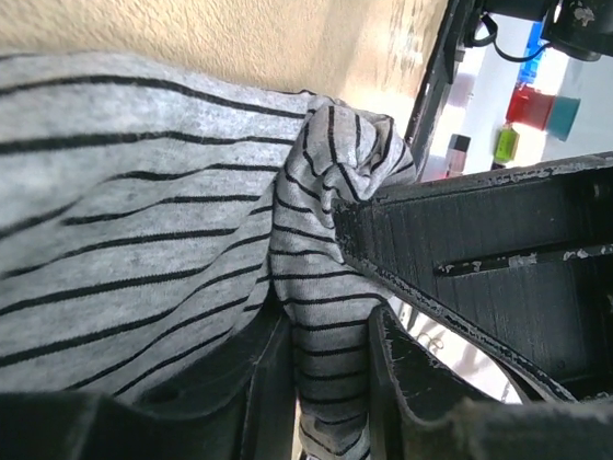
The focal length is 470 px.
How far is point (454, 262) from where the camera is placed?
0.392 ft

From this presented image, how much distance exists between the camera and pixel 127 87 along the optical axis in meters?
0.065

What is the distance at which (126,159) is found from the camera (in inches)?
2.69

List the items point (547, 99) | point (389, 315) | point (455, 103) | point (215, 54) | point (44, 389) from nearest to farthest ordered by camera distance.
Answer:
1. point (44, 389)
2. point (215, 54)
3. point (389, 315)
4. point (455, 103)
5. point (547, 99)

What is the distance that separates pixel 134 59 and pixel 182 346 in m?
0.053

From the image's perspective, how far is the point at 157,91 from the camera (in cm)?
7.1

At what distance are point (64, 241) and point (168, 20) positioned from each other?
3.6cm

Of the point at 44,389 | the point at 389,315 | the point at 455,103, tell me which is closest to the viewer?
the point at 44,389

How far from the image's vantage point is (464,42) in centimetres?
39.7

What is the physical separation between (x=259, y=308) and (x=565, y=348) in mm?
82

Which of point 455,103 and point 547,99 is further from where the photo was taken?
point 547,99

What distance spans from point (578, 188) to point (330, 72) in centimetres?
8.1

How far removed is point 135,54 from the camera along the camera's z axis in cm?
6.8

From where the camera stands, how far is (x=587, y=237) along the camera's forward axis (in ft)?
0.387

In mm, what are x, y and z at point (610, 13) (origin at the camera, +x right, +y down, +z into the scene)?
(243, -173, 348)

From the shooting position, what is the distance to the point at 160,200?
8.0cm

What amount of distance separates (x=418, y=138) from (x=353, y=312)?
286mm

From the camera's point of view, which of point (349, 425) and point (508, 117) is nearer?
point (349, 425)

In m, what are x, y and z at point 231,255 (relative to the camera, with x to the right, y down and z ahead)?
(-0.015, 0.005, 0.102)

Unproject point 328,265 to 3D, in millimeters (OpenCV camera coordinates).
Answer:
(6, 9, 118)

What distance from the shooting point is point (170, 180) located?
3.18 inches

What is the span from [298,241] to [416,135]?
269 mm

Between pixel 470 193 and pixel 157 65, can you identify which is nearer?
pixel 157 65
